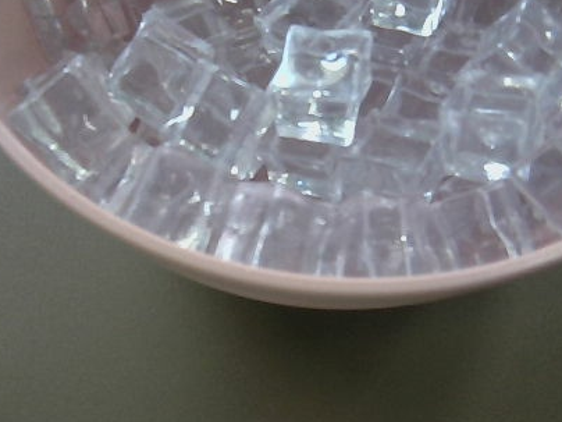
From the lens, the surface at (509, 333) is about 22.1 cm away.
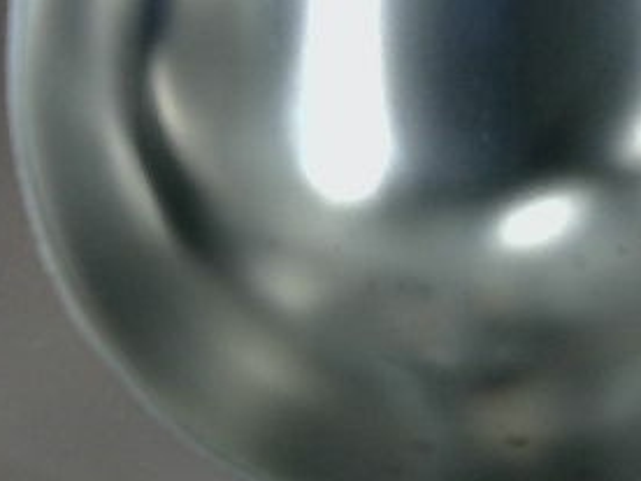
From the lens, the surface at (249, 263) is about 12.8 cm away.
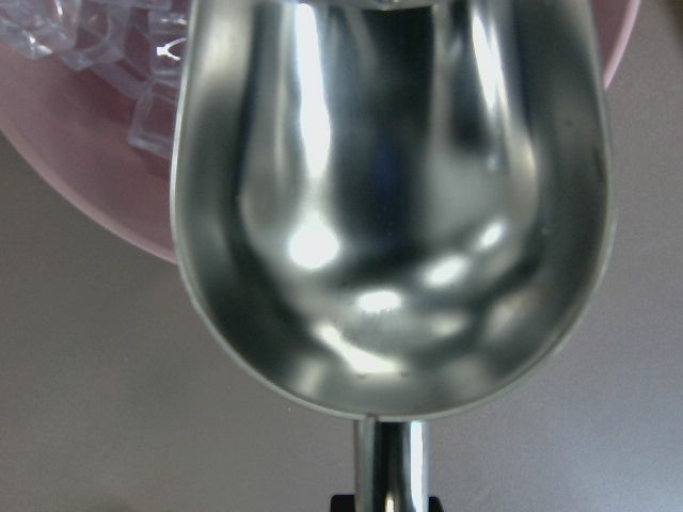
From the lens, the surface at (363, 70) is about 12.1 cm away.
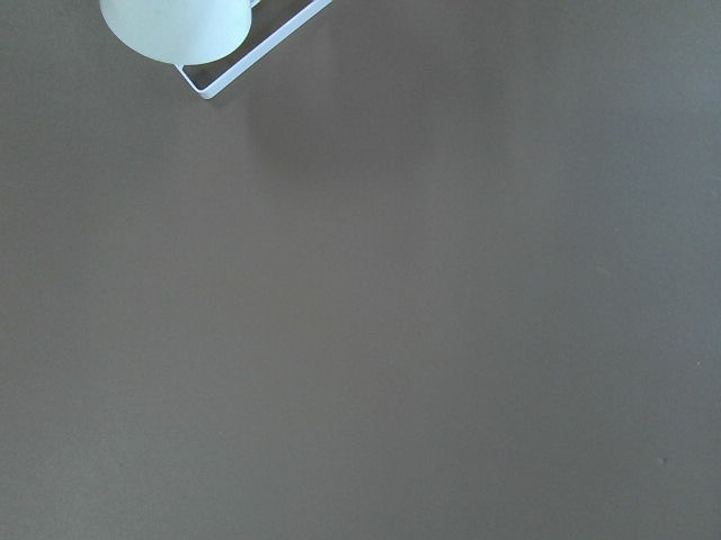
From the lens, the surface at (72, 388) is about 36.0 cm away.
